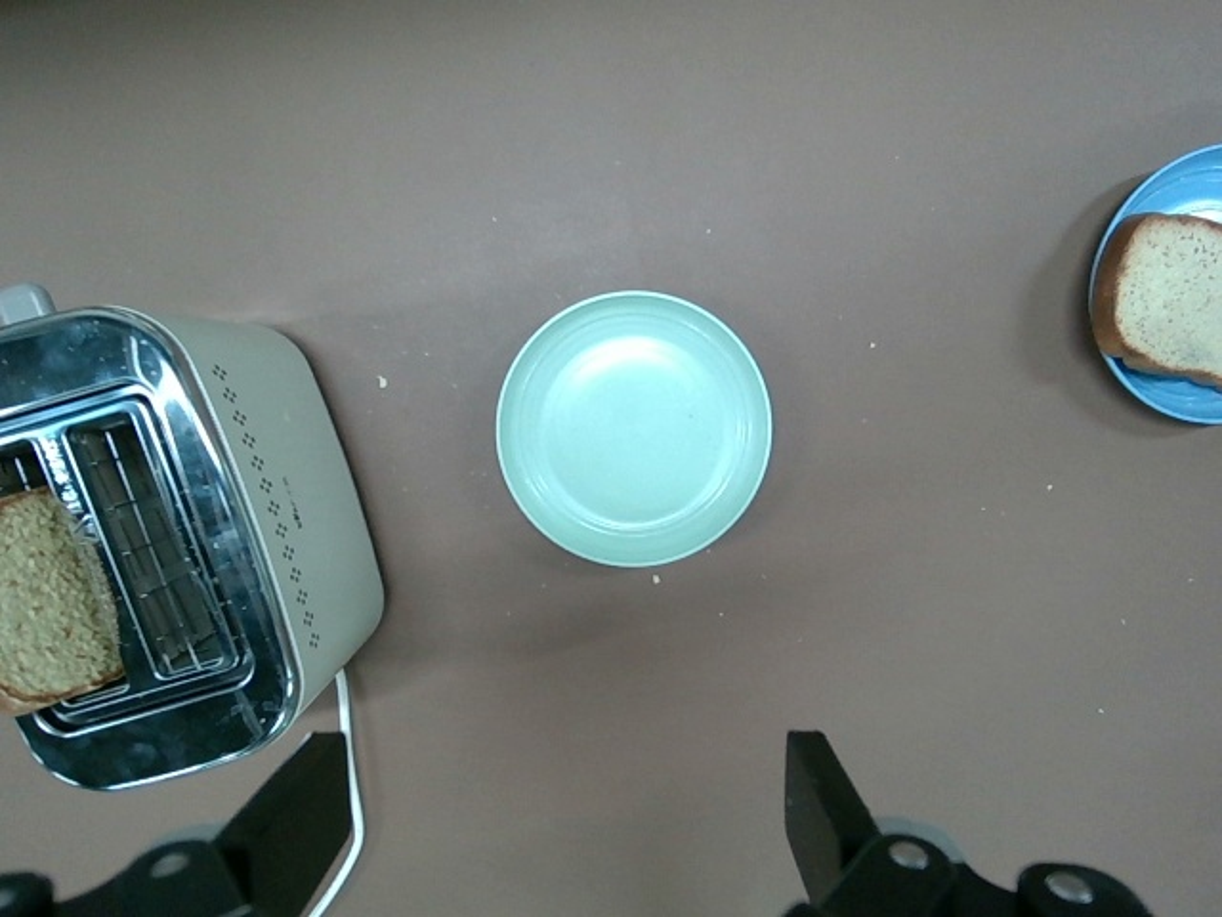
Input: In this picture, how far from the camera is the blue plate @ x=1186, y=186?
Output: about 532 millimeters
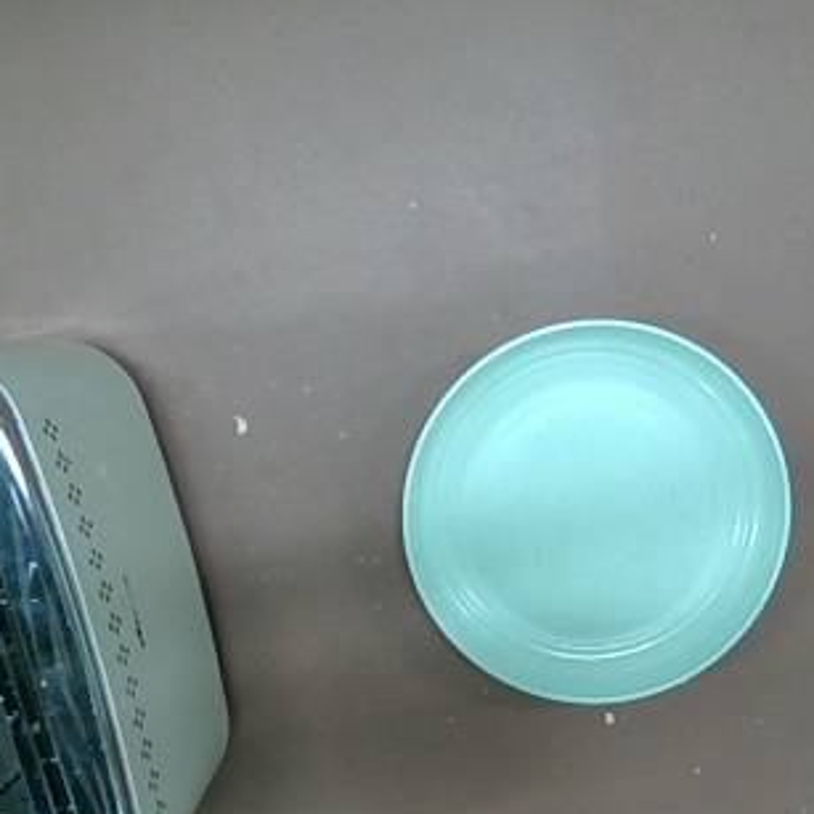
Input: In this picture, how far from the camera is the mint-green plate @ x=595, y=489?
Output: about 542 millimeters
